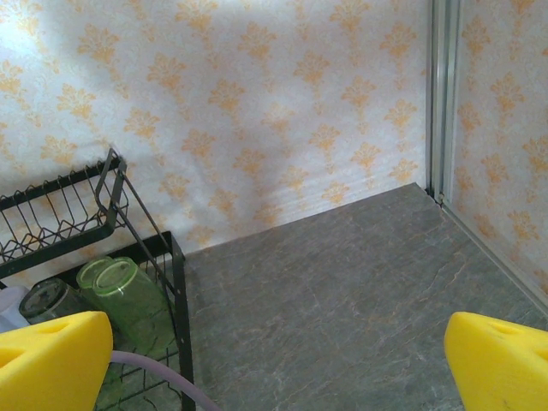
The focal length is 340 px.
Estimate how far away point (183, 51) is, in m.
0.484
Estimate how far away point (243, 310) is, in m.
0.549
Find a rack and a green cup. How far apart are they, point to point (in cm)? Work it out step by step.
Rack: pixel (175, 282), depth ≈ 55.6 cm
Green cup: pixel (120, 287), depth ≈ 43.3 cm
Difference across the image ≈ 4.3 cm
Depth difference = 55.6 - 43.3 = 12.3 cm
Total distance = √(difference across the image² + depth difference²) = √(4.3² + 12.3²) = 13.0 cm
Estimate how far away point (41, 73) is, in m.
0.469
